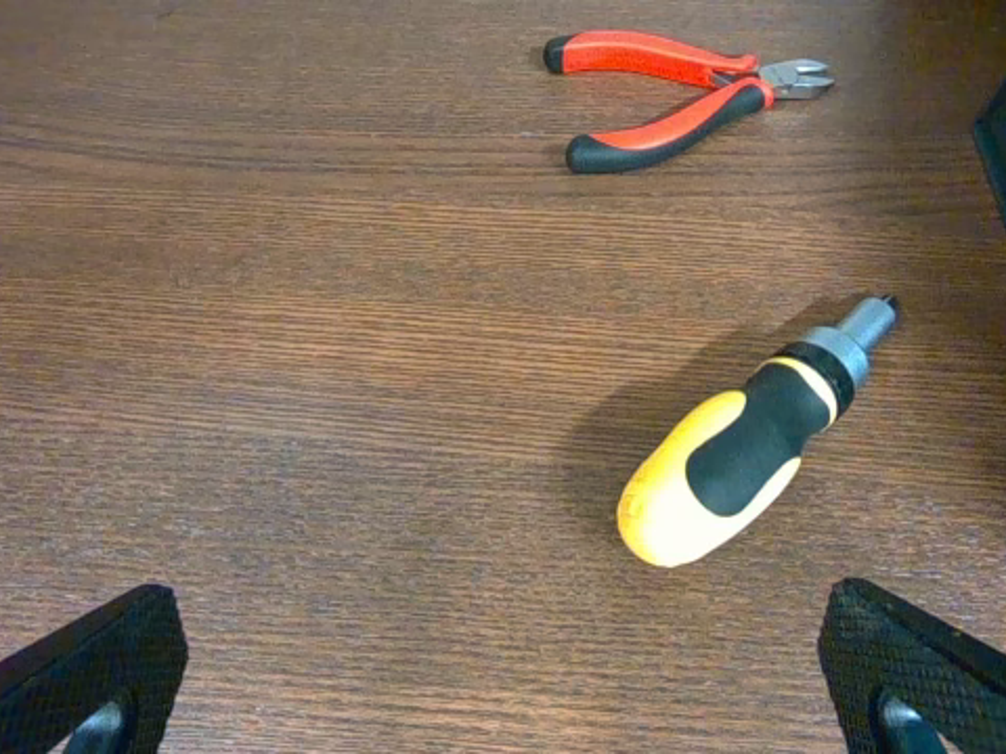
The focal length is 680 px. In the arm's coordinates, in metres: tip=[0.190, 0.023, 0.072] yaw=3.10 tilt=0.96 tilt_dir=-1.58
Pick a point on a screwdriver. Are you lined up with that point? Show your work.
Screwdriver: at (722, 468)
Spot straight below the gripper: (514, 679)
Offset right in the picture ~ 0.050 m
Offset up in the picture ~ 0.044 m
Picture right, in the arm's axes = (cos(yaw), sin(yaw)) = (cos(3.10), sin(3.10)) = (-0.999, 0.042)
Picture up, in the arm's axes = (-sin(yaw), cos(yaw)) = (-0.042, -0.999)
Move = offset right * picture right + offset up * picture up = 0.050 * (-0.999, 0.042) + 0.044 * (-0.042, -0.999) = (-0.052, -0.042) m
New position = tip + move = (0.190, 0.023) + (-0.052, -0.042) = (0.138, -0.019) m
Distance to move = sqrt((-0.052)**2 + (-0.042)**2) = 0.067 m
Lined up (within 0.02 m)? 0.067 >= 0.02, so no
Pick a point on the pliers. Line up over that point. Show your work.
Pliers: at (749, 84)
Spot straight below the gripper: (514, 679)
Offset right in the picture ~ 0.087 m
Offset up in the picture ~ 0.203 m
Picture right, in the arm's axes = (cos(yaw), sin(yaw)) = (cos(3.10), sin(3.10)) = (-0.999, 0.042)
Picture up, in the arm's axes = (-sin(yaw), cos(yaw)) = (-0.042, -0.999)
Move = offset right * picture right + offset up * picture up = 0.087 * (-0.999, 0.042) + 0.203 * (-0.042, -0.999) = (-0.095, -0.199) m
New position = tip + move = (0.190, 0.023) + (-0.095, -0.199) = (0.095, -0.176) m
Distance to move = sqrt((-0.095)**2 + (-0.199)**2) = 0.221 m
Lined up before the move (within 0.02 m)? 0.221 >= 0.02, so no
